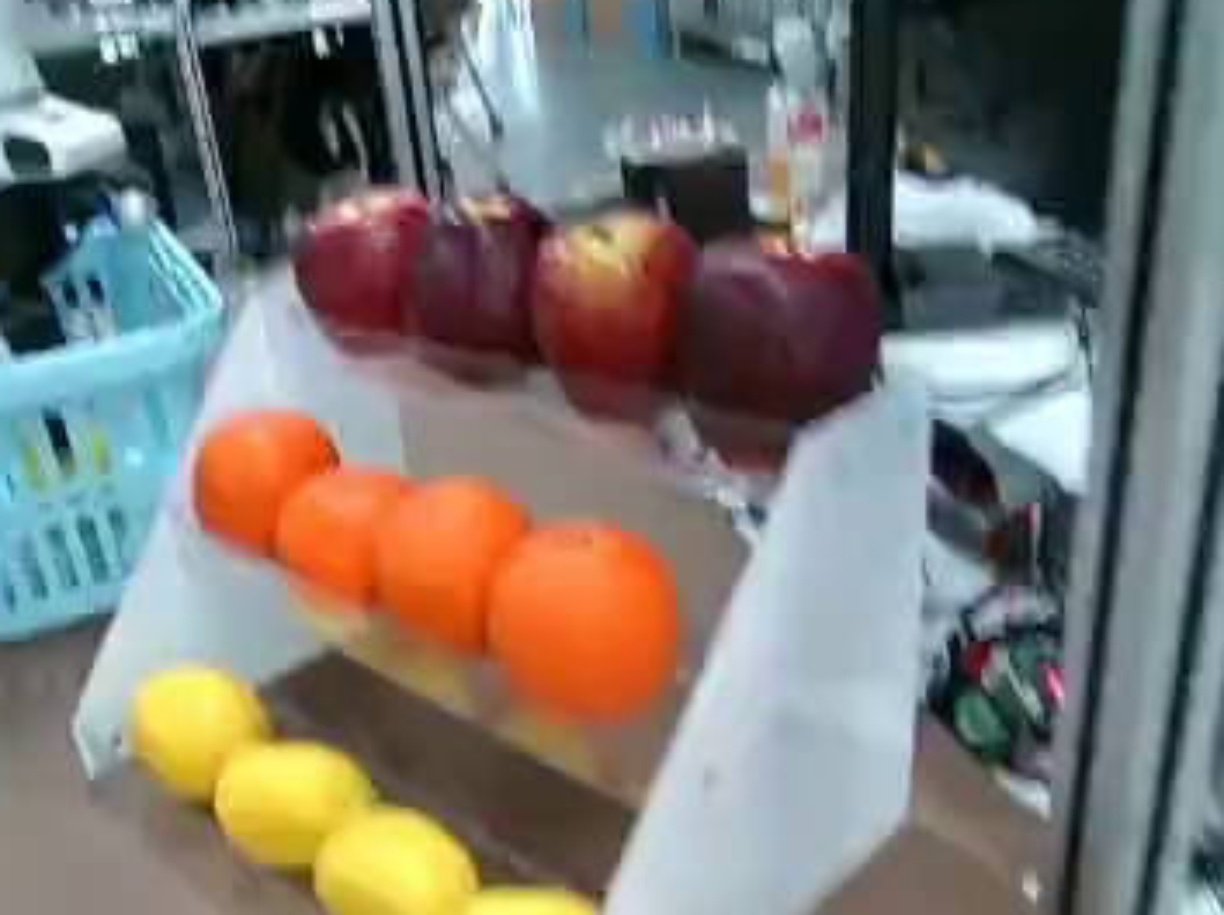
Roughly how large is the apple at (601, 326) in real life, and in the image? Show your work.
Real span ≈ 7.8 cm
Endpoints: (583, 406), (627, 213)
Apparent span = sqrt((627 - 583)^2 + (406 - 213)^2) = 198 px
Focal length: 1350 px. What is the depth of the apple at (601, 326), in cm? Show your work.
Distance from the camera = focal length * real span / apparent span = 1350 * 7.8 / 198 = 53.2 cm
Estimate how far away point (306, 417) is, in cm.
67.5
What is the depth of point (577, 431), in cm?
55.0
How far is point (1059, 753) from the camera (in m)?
0.526
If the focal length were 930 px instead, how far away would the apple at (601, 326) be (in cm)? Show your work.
Distance from the camera = focal length * real span / apparent span = 930 * 7.8 / 198 = 36.6 cm
